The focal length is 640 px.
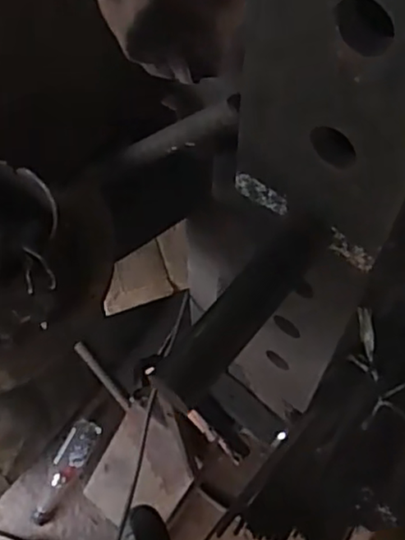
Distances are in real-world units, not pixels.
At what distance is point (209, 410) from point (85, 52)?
24.86 inches

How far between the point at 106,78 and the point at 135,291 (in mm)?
367

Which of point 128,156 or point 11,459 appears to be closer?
point 128,156

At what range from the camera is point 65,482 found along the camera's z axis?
4.123 feet

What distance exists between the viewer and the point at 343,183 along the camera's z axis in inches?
15.70

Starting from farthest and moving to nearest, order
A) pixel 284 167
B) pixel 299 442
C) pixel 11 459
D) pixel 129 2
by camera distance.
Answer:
pixel 11 459, pixel 299 442, pixel 284 167, pixel 129 2

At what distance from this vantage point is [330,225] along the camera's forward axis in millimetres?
441

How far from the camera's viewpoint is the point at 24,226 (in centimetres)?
49.6

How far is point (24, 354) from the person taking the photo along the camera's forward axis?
49.8 cm

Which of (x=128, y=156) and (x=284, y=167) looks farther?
(x=128, y=156)

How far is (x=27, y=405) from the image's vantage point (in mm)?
1099

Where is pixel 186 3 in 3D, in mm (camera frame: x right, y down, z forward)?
(-10, -179, 413)

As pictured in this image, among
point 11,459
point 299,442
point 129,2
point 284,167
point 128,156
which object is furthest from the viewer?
point 11,459

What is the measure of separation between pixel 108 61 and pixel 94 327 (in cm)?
42.5

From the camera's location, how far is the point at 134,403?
1.094 m

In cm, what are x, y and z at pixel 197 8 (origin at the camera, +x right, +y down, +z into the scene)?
(-0.3, -17.6, 41.5)

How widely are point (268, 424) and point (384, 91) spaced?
87.7 centimetres

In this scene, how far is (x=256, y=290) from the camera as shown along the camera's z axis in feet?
1.366

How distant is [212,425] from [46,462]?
1.312 feet

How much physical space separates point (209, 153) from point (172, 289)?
0.461 m

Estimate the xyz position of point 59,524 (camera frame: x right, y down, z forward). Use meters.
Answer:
(-0.262, 0.466, 1.239)

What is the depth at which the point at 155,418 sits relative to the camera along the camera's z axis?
1.073 metres
